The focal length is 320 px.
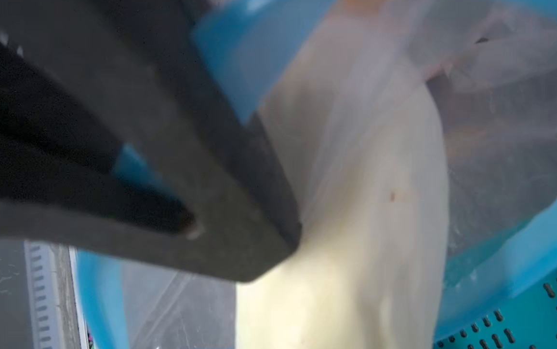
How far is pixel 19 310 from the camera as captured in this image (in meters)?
0.43

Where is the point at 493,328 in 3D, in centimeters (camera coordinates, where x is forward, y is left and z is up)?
(20.4, -15.2, -10.2)

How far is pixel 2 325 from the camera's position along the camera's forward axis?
0.44 meters

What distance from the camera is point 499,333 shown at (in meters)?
0.20

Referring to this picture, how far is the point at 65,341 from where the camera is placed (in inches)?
15.46

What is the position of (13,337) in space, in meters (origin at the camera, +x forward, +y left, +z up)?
(0.429, 0.318, -0.188)

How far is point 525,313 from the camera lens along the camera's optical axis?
7.72 inches

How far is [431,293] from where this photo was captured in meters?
0.07

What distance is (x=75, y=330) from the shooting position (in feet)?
1.27

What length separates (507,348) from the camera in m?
0.20

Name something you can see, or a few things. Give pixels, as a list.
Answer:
- white-green cabbage (354, 251)
